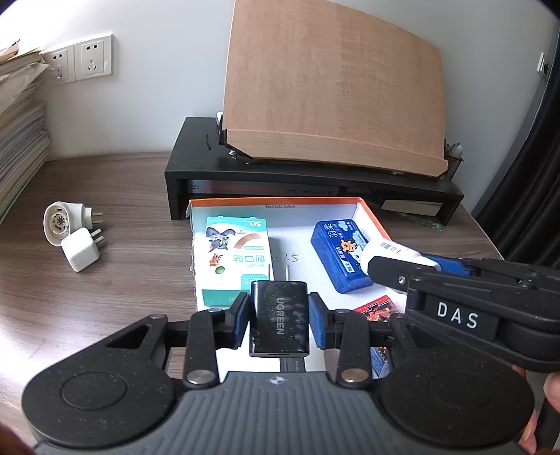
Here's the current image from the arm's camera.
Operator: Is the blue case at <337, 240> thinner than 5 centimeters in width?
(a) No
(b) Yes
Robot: (a)
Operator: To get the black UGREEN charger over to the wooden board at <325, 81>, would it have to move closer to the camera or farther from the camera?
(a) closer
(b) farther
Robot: (b)
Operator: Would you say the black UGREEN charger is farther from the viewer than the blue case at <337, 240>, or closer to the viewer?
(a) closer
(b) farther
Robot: (a)
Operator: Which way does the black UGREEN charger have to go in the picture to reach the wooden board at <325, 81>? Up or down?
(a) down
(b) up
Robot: (b)
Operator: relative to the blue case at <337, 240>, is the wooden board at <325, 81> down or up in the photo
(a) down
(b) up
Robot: (b)
